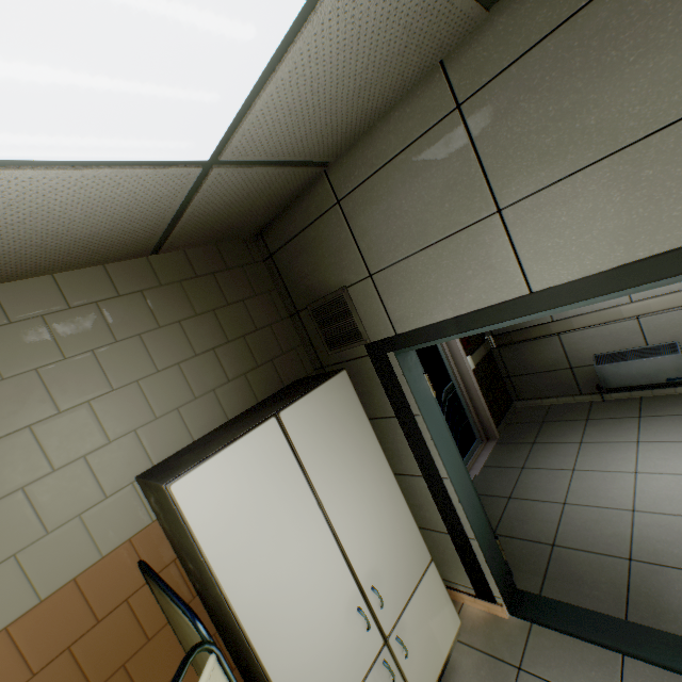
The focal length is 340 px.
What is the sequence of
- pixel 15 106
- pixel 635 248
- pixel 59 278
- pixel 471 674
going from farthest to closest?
pixel 471 674, pixel 59 278, pixel 635 248, pixel 15 106

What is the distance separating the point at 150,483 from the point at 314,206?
181cm

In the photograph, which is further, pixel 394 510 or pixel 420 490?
pixel 420 490

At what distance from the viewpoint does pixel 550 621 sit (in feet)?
7.43

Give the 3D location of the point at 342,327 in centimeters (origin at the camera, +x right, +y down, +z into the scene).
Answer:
(1, -10, 244)

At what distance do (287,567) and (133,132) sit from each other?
1933 mm

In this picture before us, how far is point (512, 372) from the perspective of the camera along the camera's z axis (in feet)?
16.7

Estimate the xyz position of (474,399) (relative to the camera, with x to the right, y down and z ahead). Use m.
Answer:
(1.80, 0.78, 4.59)

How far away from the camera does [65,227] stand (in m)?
1.46

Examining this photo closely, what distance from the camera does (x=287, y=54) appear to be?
1.08 m

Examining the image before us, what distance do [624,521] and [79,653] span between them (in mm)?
3673

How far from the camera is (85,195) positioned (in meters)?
1.31

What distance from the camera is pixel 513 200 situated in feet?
4.92

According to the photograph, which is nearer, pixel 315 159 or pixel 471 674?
pixel 315 159

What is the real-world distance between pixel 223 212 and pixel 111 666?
2.40 meters

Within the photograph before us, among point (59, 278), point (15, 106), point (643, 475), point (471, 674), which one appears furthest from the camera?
point (643, 475)

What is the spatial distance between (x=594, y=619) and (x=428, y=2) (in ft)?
11.0

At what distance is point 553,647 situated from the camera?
7.06 ft

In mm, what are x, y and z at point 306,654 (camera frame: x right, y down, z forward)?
(-168, 1522, 1653)

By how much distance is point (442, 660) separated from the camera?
87.8 inches

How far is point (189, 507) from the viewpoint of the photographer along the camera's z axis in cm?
146

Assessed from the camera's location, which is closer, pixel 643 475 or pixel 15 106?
pixel 15 106

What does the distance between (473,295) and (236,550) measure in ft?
5.50
